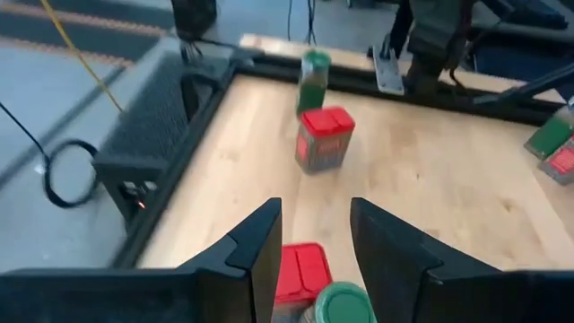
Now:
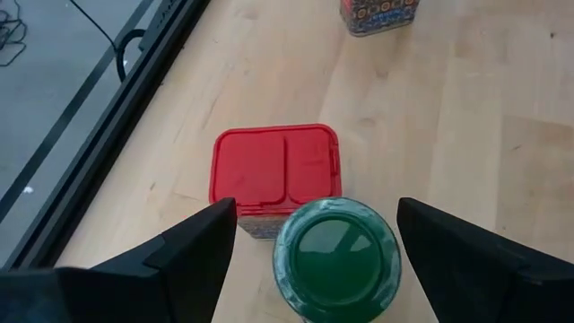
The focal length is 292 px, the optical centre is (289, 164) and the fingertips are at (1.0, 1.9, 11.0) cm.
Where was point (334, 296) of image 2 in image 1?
out of view
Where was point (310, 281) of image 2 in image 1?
out of view
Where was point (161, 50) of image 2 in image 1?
[171, 185]
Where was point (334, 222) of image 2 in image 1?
[343, 297]
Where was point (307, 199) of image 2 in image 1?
[316, 288]
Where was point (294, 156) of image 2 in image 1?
[303, 263]
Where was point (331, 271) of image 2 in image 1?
out of view
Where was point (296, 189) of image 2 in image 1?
[308, 283]
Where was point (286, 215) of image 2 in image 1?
[303, 300]
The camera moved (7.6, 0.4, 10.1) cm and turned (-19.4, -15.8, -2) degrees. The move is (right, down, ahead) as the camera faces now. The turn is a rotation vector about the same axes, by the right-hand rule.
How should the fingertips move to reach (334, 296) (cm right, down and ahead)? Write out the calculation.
In image 1: out of view, so can't triangulate
Depth: about 9.4 cm
Right of the camera = (x - centre x) * depth / focal length = (334 - 289) * 9.4 / 292 = 1.4 cm
Down from the camera = (y - centre y) * depth / focal length = (296 - 164) * 9.4 / 292 = 4.2 cm
From the fingertips = (right, down, depth) - fingertips = (1.4, 4.2, 9.4) - (1.0, 1.9, 11.0) = (0.4, 2.3, -1.6) cm
Between the fingers? maybe
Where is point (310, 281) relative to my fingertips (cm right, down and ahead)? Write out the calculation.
In image 1: out of view, so can't triangulate
Depth: about 9.6 cm
Right of the camera = (x - centre x) * depth / focal length = (310 - 289) * 9.6 / 292 = 0.7 cm
Down from the camera = (y - centre y) * depth / focal length = (281 - 164) * 9.6 / 292 = 3.8 cm
From the fingertips = (right, down, depth) - fingertips = (0.7, 3.8, 9.6) - (1.0, 1.9, 11.0) = (-0.3, 1.9, -1.4) cm
Between the fingers? maybe
